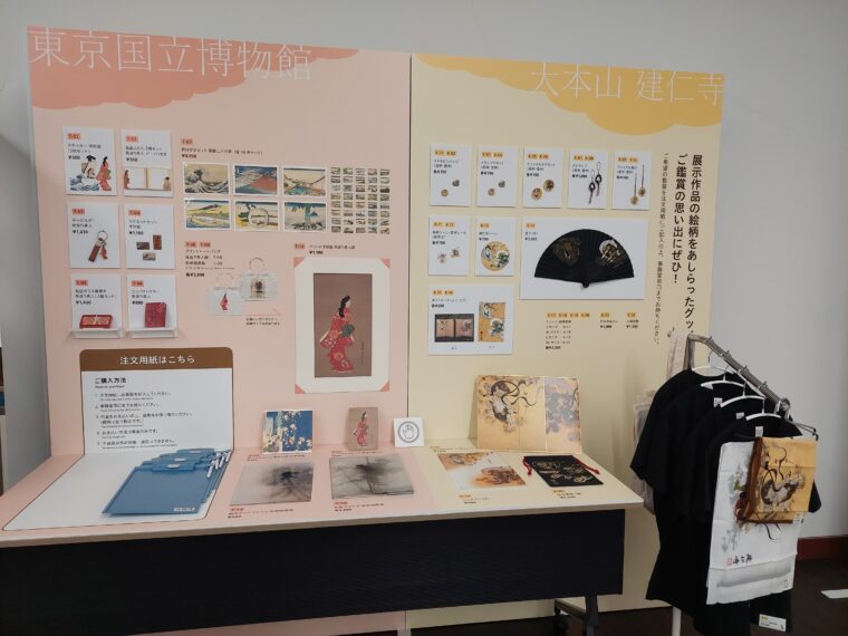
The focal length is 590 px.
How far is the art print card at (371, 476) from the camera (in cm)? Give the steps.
Edges: (330, 479), (409, 474)
Actual size ≈ 24.6 cm
Size in pixels = √((409 − 330)² + (479 − 474)²) = 79 px
Distance = focal length × actual size ÷ size in pixels = 590 × 24.6 ÷ 79 = 183.7 cm
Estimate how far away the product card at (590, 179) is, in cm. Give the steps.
Edges: (589, 150), (586, 208)
Actual size ≈ 21.6 cm
Size in pixels = √((589 − 586)² + (208 − 150)²) = 58 px
Distance = focal length × actual size ÷ size in pixels = 590 × 21.6 ÷ 58 = 219.7 cm
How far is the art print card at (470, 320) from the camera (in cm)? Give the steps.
Edges: (428, 320), (513, 320)
Actual size ≈ 31.0 cm
Size in pixels = 513 − 428 = 85 px
Distance = focal length × actual size ÷ size in pixels = 590 × 31.0 ÷ 85 = 215.2 cm
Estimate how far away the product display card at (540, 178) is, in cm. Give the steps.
Edges: (542, 148), (542, 208)
Actual size ≈ 21.6 cm
Size in pixels = 208 − 148 = 60 px
Distance = focal length × actual size ÷ size in pixels = 590 × 21.6 ÷ 60 = 212.4 cm
